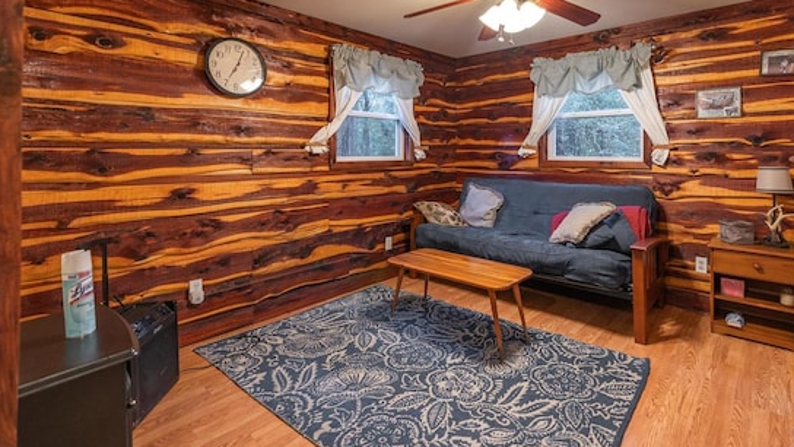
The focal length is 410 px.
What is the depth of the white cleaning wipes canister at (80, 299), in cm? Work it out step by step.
Endpoints: (76, 250), (80, 338)
Physical size ≈ 28.7 cm
Apparent size = √((80 − 76)² + (338 − 250)²) = 88 px
Distance from the camera = focal length × physical size ÷ apparent size = 410 × 28.7 ÷ 88 = 133.7 cm
